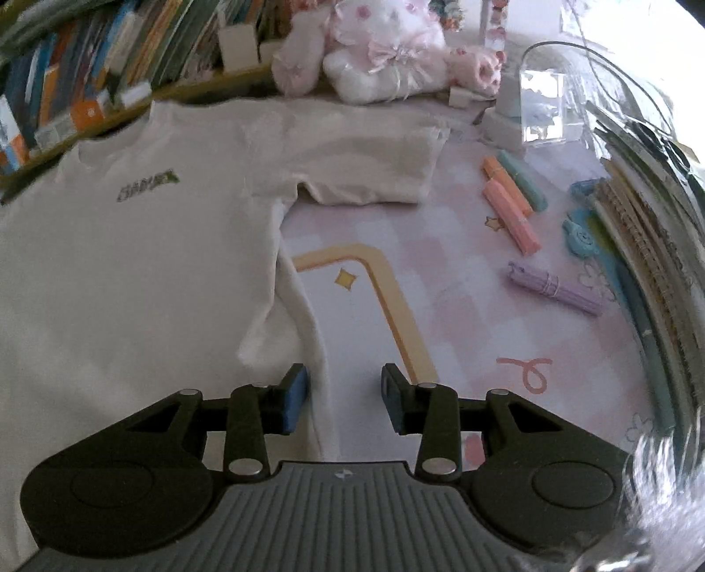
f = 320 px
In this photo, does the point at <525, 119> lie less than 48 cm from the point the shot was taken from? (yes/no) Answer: Yes
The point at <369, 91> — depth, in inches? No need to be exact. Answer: 13 in
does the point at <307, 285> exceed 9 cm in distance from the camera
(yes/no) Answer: Yes
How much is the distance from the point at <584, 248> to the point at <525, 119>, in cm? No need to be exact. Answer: 15 cm
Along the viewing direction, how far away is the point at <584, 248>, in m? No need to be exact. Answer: 0.20 m
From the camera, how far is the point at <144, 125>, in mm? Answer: 345 mm
